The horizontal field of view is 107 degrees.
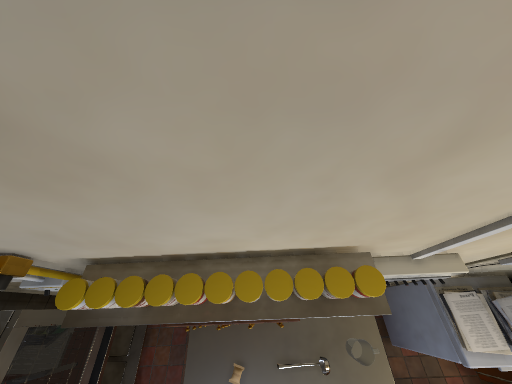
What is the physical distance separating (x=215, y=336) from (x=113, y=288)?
0.91 meters

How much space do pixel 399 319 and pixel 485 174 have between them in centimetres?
203.2

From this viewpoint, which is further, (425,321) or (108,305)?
(425,321)

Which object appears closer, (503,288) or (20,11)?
(20,11)

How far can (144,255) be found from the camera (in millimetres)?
715

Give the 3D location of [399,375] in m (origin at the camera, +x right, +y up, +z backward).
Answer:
(1.326, -1.696, -1.755)

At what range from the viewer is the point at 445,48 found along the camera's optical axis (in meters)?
0.17

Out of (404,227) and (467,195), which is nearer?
(467,195)

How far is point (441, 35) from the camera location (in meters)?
0.16

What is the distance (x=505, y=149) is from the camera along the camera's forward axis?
0.29 m

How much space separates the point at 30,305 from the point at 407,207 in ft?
8.46

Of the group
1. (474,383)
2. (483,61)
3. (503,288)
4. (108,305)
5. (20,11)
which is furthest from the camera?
(474,383)

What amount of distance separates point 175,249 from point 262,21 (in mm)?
677

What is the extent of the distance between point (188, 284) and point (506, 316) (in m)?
1.95

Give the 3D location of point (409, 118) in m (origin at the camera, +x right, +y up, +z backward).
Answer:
(0.188, 0.090, -0.232)

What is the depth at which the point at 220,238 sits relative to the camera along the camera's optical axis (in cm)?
58.2

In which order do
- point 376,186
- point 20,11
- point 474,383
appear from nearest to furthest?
point 20,11, point 376,186, point 474,383

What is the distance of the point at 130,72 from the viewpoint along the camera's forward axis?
17.7 centimetres

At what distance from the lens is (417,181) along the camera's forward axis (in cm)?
35.2

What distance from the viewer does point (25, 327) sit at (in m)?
0.94

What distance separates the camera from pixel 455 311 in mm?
1253

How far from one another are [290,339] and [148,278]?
1008mm

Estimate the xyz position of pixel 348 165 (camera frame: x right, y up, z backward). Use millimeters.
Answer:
(149, 43, -305)
